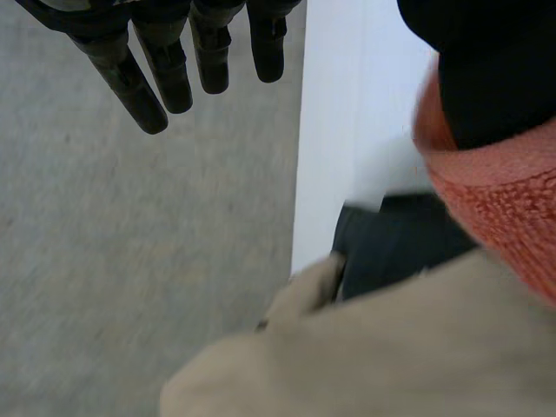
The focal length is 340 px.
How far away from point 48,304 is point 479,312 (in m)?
0.475

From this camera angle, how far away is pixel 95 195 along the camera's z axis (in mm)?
446

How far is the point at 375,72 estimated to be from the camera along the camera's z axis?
0.337 metres

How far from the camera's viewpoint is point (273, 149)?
0.526 m

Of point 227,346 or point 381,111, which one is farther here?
point 381,111

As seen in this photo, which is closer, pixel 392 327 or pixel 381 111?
pixel 392 327

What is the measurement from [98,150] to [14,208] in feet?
0.396

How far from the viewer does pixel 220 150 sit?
499 millimetres

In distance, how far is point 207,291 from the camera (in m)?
0.495

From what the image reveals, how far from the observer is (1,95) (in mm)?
410

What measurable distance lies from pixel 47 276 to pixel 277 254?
0.308m

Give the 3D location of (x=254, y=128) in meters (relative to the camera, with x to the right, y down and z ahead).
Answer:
(-0.037, -0.126, 0.516)

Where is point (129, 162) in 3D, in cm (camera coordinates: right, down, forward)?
(-20.1, -6.6, 45.9)

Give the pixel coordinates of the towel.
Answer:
[504, 200]

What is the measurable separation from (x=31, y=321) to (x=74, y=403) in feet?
0.398

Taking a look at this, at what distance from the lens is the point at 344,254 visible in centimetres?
29.8

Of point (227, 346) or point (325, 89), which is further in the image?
point (325, 89)

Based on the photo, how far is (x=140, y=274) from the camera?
1.525 ft
